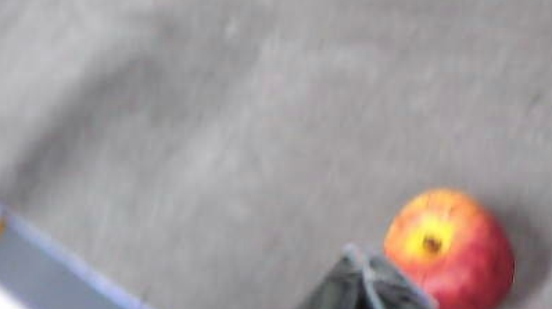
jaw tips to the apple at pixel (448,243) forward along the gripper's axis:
175 millimeters
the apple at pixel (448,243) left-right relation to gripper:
right
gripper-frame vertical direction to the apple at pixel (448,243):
down
